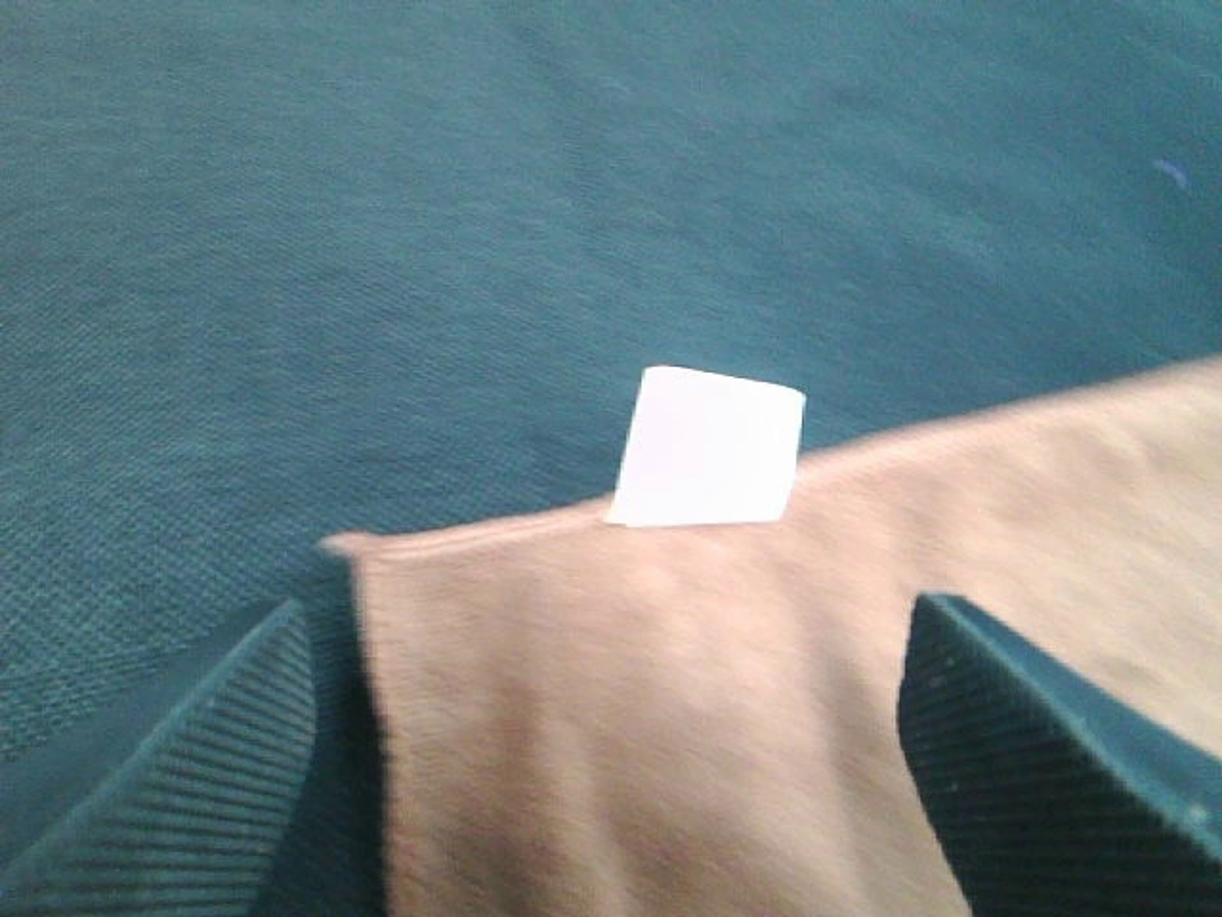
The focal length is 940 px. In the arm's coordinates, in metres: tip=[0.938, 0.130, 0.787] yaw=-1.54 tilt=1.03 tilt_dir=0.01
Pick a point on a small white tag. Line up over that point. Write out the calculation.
Small white tag: at (711, 453)
Spot straight below the gripper: (586, 793)
Offset right in the picture ≈ 0.027 m
Offset up in the picture ≈ 0.076 m
Picture right, in the arm's axes = (cos(yaw), sin(yaw)) = (cos(-1.54), sin(-1.54)) = (0.031, -1.000)
Picture up, in the arm's axes = (-sin(yaw), cos(yaw)) = (1.000, 0.031)
Move = offset right × picture right + offset up × picture up = 0.027 × (0.031, -1.000) + 0.076 × (1.000, 0.031) = (0.077, -0.025) m
Goal = tip + move = (0.938, 0.130) + (0.077, -0.025) = (1.015, 0.105) m
Length of the move = √(0.077² + (-0.025)²) = 0.081 m
Lined up to begin with (within 0.02 m)? 0.081 ≥ 0.02, so no
